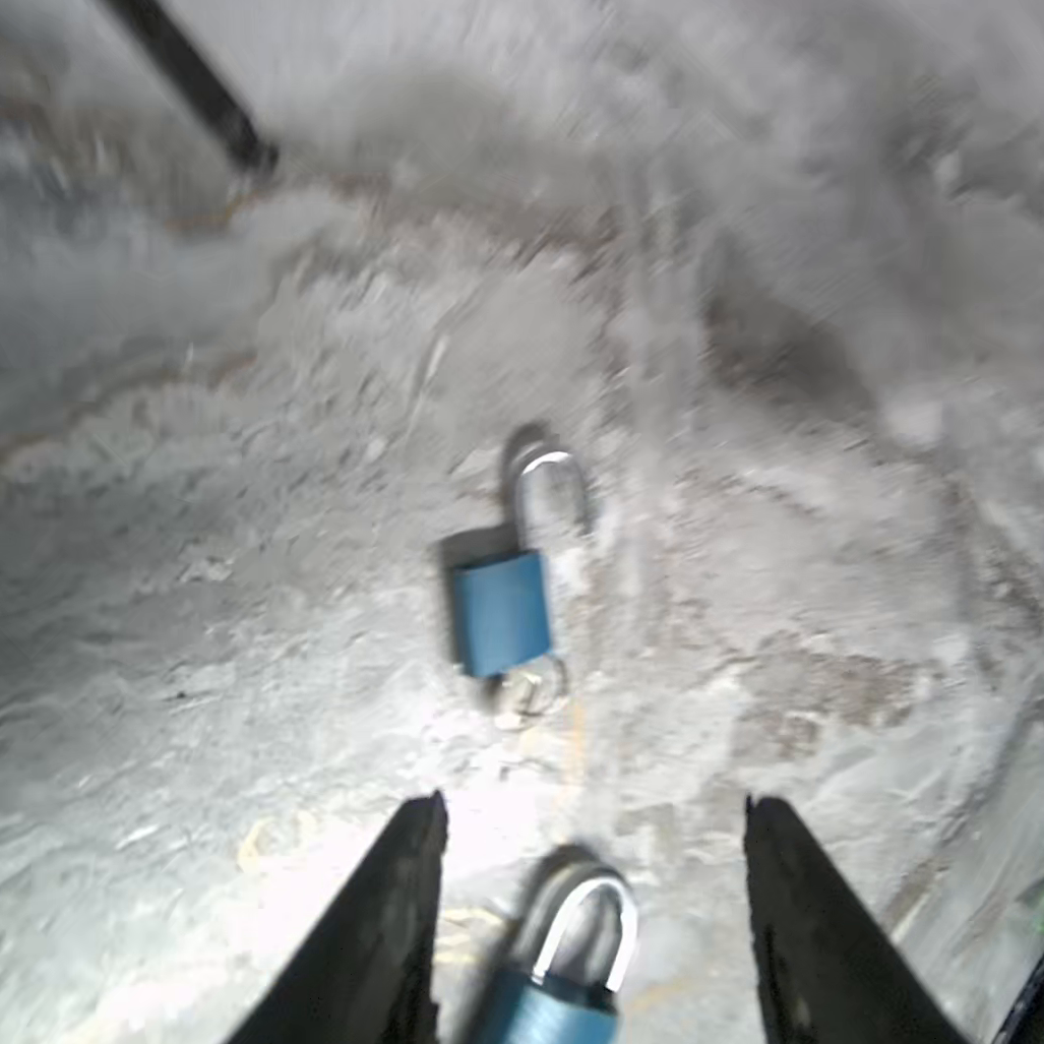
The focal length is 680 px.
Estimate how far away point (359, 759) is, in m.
0.151
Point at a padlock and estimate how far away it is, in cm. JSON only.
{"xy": [545, 1030], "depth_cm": 16.2}
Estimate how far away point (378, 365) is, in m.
0.158
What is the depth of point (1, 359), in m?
0.117
